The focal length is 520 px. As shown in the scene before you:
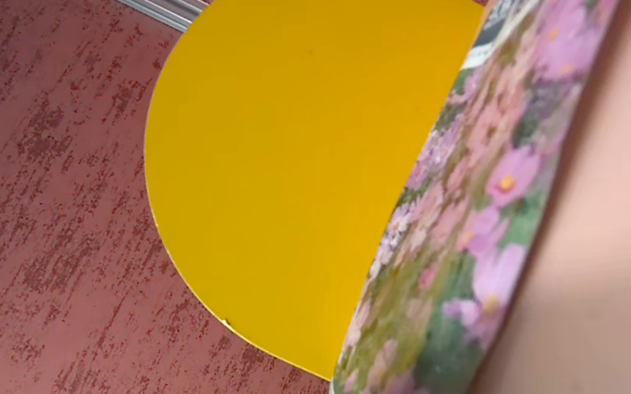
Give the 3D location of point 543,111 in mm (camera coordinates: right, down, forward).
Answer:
(37, -13, 80)

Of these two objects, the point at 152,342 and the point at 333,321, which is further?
the point at 152,342

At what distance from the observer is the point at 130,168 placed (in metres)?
0.657

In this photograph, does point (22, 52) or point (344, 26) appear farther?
point (22, 52)

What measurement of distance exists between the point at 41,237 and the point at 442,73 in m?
0.528

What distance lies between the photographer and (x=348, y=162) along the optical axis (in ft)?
0.825

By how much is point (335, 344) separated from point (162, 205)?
97 mm

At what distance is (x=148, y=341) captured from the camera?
0.603 meters

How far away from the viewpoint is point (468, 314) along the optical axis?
0.084 metres

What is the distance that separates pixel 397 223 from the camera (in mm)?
185

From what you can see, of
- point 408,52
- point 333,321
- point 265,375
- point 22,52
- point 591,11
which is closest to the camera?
point 591,11

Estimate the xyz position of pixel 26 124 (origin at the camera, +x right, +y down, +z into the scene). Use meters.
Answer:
(-0.332, -0.076, 0.663)

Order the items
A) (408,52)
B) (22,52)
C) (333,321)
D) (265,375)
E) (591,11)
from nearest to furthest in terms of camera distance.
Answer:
(591,11)
(333,321)
(408,52)
(265,375)
(22,52)

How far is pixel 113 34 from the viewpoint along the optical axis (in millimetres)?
701

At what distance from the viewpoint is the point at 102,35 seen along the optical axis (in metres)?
0.700

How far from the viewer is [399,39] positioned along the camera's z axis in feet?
0.889

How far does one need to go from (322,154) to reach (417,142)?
4.7 cm

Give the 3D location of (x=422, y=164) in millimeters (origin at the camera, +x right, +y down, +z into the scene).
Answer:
(40, -11, 186)

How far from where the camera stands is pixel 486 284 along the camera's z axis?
8.2cm

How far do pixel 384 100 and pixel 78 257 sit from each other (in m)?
0.484

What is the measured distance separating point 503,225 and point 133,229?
0.604 metres

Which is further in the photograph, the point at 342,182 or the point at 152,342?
the point at 152,342

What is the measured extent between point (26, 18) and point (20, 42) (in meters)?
0.030
